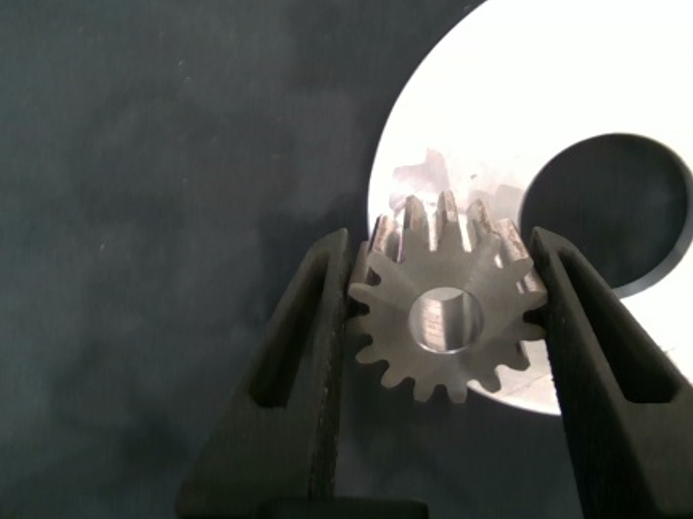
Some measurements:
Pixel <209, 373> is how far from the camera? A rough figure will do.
8in.
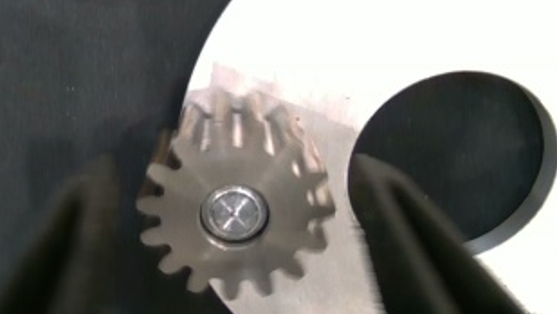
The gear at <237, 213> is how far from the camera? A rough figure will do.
5in.
